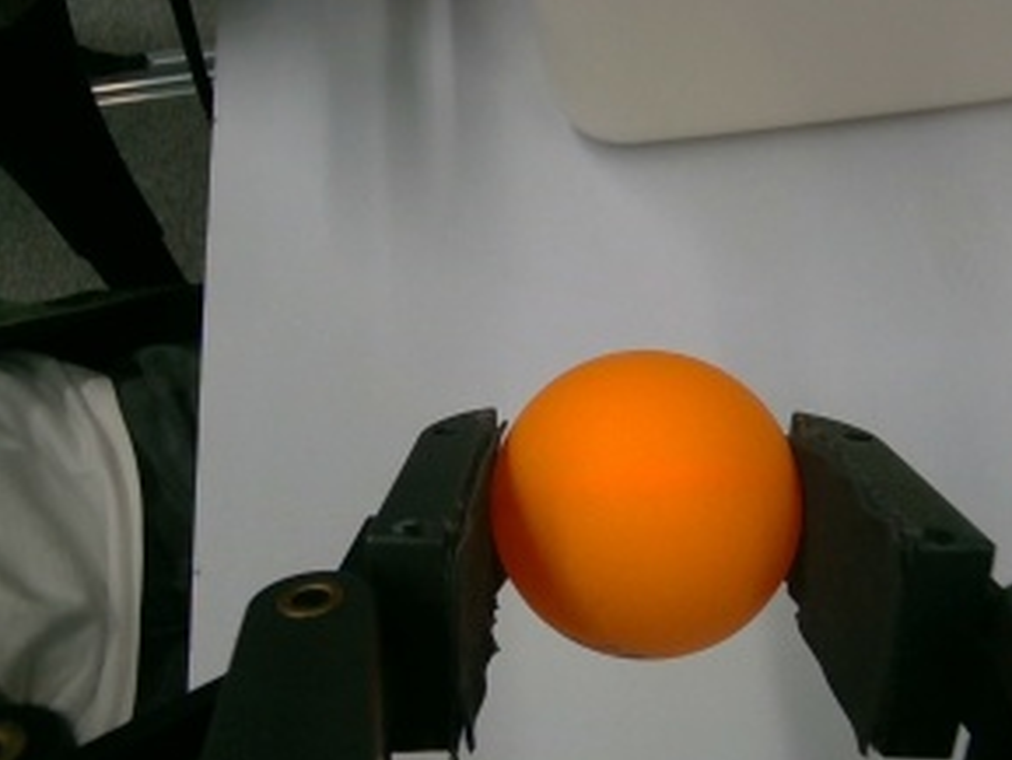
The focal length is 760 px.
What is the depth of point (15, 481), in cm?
36.7
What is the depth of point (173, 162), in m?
1.14
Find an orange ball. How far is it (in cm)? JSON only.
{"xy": [646, 509], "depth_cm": 8.0}
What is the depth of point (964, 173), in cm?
30.2
